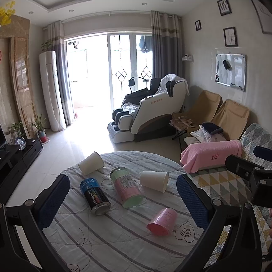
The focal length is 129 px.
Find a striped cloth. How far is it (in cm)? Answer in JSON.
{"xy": [104, 241], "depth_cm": 26.0}
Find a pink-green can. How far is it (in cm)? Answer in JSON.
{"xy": [126, 189], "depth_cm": 35.5}
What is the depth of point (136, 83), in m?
2.310
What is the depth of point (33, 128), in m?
2.027
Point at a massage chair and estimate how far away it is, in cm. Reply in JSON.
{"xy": [145, 111], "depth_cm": 176.3}
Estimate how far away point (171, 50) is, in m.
2.107
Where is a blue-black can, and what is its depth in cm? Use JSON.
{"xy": [95, 196], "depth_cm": 33.6}
